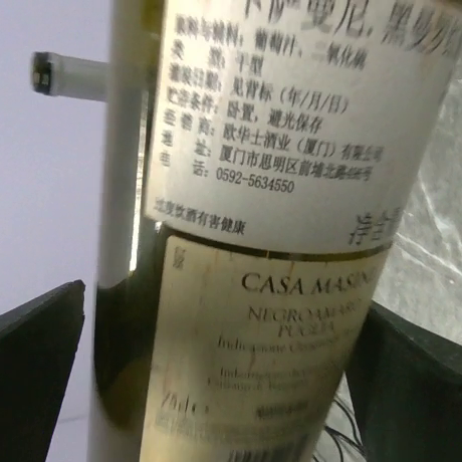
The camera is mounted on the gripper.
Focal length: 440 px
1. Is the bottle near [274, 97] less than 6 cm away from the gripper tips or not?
nope
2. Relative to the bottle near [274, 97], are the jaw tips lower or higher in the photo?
lower
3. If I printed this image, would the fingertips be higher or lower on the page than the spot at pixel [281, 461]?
higher
